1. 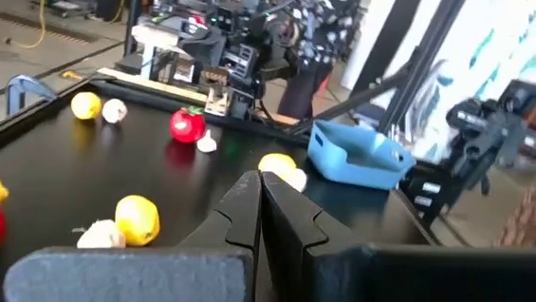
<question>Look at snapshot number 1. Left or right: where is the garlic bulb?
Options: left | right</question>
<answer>left</answer>
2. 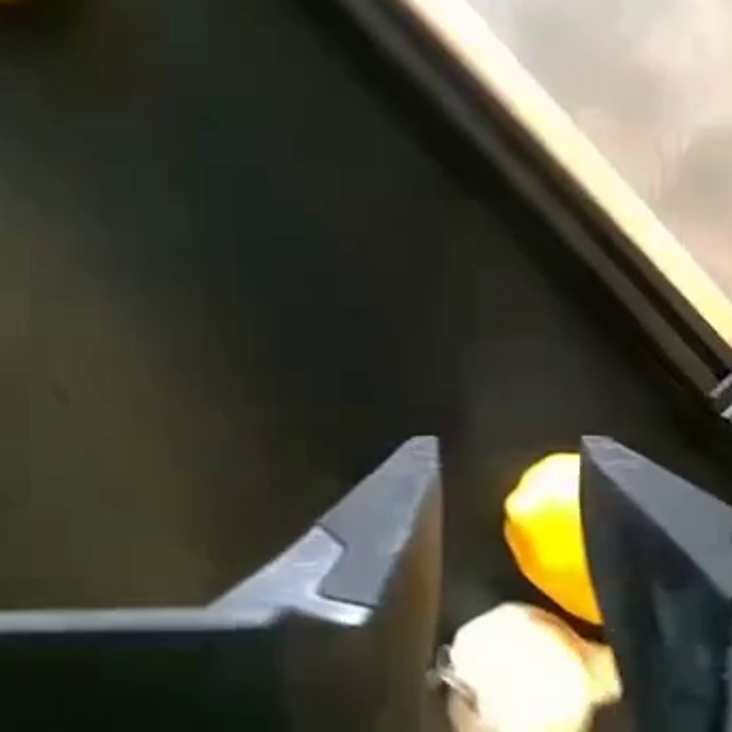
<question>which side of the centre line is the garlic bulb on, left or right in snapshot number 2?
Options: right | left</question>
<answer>right</answer>
